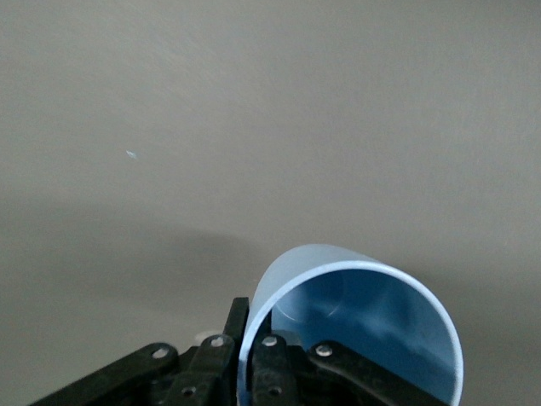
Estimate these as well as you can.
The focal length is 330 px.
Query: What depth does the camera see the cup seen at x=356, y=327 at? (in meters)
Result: 0.206 meters from the camera.
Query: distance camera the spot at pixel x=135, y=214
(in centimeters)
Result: It's about 33.5 centimeters away.
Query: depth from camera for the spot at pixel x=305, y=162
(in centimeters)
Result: The depth is 31.8 centimeters.
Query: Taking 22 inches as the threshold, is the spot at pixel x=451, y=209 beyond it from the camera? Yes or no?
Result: No
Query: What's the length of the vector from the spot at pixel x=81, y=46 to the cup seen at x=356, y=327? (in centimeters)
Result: Around 34.8 centimeters.
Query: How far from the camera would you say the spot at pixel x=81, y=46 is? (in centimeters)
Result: Roughly 31.9 centimeters from the viewpoint.
